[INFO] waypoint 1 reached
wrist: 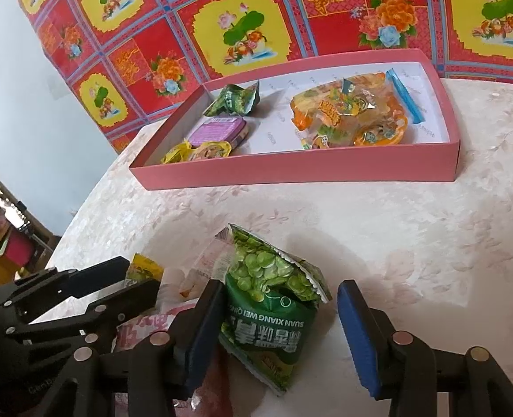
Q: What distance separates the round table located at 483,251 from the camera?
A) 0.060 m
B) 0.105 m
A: B)
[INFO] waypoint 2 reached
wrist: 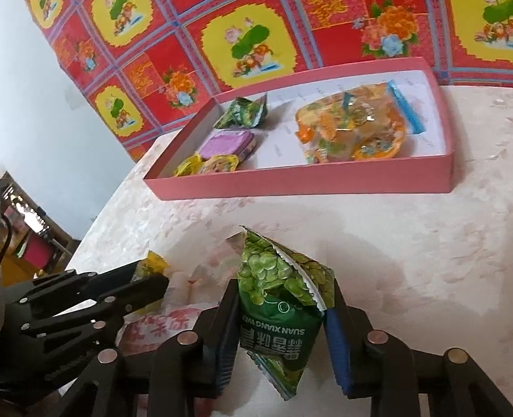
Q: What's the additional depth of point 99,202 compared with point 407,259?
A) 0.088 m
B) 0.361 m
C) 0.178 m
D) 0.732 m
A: D)
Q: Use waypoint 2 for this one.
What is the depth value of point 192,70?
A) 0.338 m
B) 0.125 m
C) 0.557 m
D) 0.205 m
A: A)
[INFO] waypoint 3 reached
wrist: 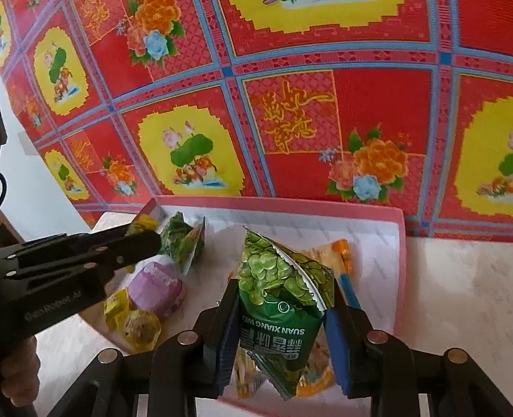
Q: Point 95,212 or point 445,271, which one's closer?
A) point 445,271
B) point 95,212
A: A)
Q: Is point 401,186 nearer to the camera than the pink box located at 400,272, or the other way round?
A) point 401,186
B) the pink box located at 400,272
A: B)
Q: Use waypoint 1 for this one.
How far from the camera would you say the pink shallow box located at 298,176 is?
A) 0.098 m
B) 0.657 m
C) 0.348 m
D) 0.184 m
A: D)
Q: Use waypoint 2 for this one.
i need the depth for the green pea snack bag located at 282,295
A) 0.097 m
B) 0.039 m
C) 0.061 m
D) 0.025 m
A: A)
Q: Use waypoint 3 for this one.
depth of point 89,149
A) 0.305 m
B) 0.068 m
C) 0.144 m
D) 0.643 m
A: A)
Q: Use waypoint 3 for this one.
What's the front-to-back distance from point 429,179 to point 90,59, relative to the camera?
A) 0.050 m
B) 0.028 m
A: B)
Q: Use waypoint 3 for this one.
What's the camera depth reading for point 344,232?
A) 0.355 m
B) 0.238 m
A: B)
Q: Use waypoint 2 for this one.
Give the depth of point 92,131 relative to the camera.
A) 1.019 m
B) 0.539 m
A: B)
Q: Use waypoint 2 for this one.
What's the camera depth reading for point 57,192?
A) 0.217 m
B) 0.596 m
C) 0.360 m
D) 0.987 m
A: D)
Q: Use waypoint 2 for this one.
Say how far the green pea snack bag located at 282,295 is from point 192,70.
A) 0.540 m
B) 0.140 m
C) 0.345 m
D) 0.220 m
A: C)
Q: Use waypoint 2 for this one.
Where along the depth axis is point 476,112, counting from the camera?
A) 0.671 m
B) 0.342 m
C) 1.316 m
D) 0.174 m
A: D)
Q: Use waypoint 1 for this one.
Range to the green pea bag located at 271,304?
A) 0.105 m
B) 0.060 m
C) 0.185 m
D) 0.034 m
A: A)
